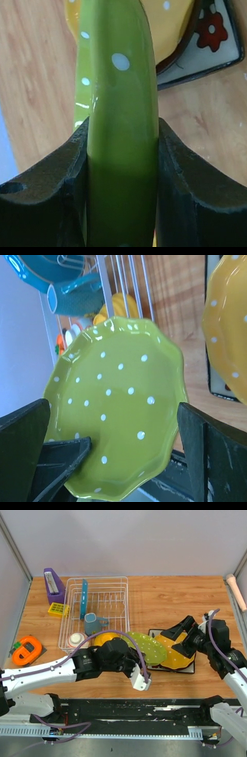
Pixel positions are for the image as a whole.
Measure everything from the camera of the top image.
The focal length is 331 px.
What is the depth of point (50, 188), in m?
0.070
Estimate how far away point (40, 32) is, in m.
0.559
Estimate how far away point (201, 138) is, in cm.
34.7
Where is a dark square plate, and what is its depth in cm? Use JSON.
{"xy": [215, 45], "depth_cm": 30.2}
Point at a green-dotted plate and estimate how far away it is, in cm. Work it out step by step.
Position in the image: (120, 94)
Endpoints: (90, 112), (157, 109)
Apparent size = √((157 - 90)² + (112 - 109)²) = 67 px
Physical size ≈ 2.3 cm
Distance from the camera = focal length · physical size / apparent size = 331 · 2.3 / 67 = 11.4 cm
